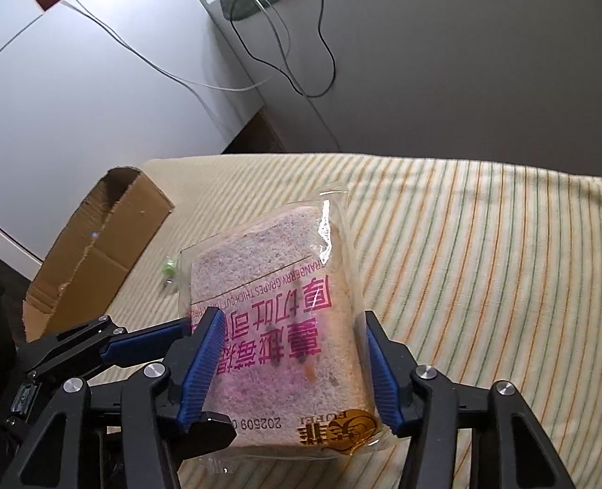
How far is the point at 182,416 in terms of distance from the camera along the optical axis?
62 millimetres

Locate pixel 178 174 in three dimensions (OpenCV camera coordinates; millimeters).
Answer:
(-173, -100, 373)

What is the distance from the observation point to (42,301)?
0.999 ft

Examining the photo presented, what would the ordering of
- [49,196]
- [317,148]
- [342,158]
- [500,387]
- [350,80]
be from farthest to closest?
[317,148], [350,80], [49,196], [342,158], [500,387]

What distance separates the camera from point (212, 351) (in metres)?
0.097

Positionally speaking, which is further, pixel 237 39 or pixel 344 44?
pixel 237 39

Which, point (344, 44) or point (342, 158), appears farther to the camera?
point (344, 44)

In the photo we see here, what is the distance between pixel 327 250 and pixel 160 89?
554 mm

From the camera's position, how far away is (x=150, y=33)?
0.398 meters

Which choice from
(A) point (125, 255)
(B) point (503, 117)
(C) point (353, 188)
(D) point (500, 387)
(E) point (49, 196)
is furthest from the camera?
(B) point (503, 117)

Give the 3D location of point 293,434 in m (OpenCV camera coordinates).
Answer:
(-0.002, 0.067, 0.085)

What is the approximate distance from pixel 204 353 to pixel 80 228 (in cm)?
41.3

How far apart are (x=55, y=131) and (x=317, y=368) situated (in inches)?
20.96

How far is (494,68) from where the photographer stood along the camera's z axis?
0.323 m

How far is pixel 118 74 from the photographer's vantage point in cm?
38.5

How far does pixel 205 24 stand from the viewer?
484 mm

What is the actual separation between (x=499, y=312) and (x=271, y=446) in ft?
0.433

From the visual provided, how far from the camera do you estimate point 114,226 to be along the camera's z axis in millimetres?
261

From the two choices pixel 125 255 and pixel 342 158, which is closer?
pixel 342 158

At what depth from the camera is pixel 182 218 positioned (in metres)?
0.302

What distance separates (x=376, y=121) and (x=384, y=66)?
5.52 inches

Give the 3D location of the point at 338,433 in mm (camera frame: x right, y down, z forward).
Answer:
(13, 62, 80)

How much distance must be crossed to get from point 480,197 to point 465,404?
5.89 inches
